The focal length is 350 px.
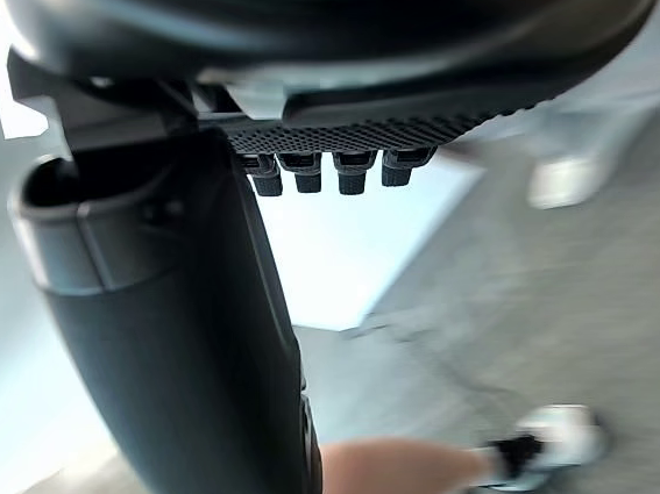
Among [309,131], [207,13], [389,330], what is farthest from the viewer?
[389,330]

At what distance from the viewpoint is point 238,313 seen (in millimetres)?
60

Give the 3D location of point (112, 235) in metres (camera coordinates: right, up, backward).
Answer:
(-0.029, 0.002, -0.046)

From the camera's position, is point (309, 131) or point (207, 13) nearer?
point (207, 13)

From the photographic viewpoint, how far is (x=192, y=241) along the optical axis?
0.170 feet

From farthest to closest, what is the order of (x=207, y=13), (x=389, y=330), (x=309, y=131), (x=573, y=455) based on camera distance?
(x=389, y=330)
(x=573, y=455)
(x=309, y=131)
(x=207, y=13)

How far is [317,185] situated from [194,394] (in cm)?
9.4

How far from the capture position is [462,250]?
3.130ft

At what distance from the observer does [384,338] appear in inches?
44.28

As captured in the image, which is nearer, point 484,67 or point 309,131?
point 484,67

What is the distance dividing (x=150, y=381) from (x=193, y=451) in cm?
1.7

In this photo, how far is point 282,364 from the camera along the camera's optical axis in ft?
0.232

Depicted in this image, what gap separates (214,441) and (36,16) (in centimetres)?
6.8

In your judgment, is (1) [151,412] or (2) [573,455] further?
(2) [573,455]

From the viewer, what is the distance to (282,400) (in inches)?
2.81

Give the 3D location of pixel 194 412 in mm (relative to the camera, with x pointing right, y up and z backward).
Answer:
(-23, -28, -58)

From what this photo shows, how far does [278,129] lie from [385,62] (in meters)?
0.027

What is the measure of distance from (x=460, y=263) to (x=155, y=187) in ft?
3.216

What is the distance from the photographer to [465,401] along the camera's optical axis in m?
0.863

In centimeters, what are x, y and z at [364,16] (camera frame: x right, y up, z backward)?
(0.4, 2.8, -4.2)

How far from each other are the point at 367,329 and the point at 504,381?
1.600ft

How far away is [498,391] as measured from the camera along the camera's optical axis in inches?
31.58

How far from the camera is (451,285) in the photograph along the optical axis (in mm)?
962
